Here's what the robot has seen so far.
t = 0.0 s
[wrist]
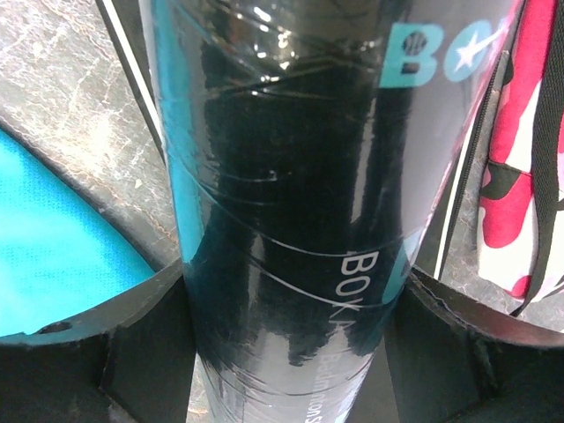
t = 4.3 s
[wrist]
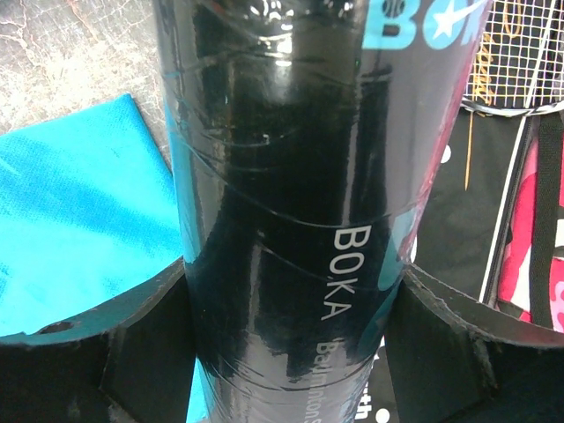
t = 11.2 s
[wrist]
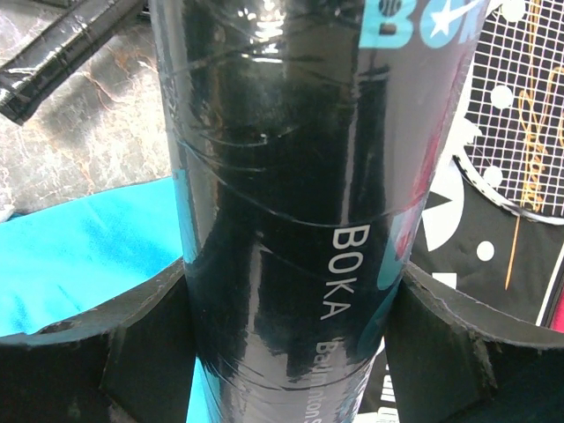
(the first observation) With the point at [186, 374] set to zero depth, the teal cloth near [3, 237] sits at 6.6 cm.
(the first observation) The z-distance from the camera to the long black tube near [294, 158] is 6.4 cm.
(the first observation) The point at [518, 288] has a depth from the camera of 26.7 cm.
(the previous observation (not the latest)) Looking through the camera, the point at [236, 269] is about 8.3 cm away.
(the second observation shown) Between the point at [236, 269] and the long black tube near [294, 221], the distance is 2.0 cm.
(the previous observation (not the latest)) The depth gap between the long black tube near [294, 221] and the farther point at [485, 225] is 25.0 cm.
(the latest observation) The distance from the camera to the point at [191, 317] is 11.5 cm.
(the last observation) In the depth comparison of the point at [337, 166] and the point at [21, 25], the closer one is the point at [337, 166].
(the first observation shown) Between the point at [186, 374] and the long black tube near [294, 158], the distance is 8.2 cm.
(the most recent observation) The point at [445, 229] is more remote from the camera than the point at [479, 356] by 24.2 cm.
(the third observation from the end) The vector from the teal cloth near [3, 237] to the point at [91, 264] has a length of 3.9 cm.
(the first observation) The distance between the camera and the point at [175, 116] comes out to 7.3 cm.
